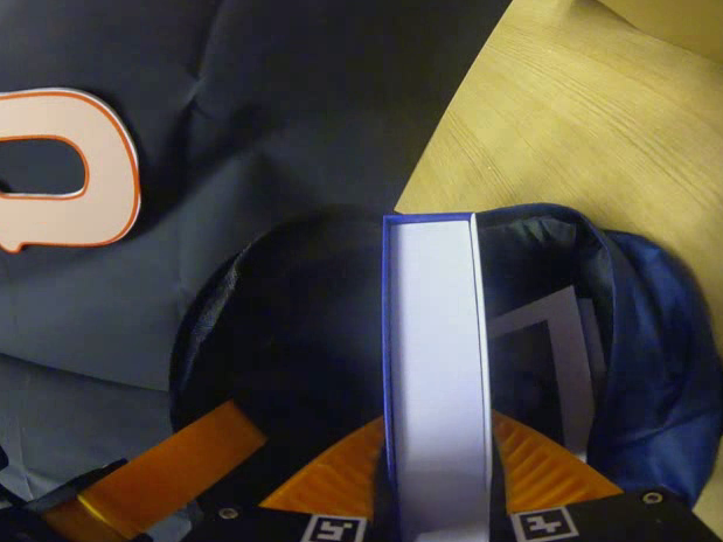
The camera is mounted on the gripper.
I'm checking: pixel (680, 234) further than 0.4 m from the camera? No.
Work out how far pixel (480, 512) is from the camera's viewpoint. 9.7 cm.
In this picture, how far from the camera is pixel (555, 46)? 26.4 cm.
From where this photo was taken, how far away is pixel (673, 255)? 17.3 cm.
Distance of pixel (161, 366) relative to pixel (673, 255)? 75.5 cm.
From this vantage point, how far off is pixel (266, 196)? 48.1 cm.
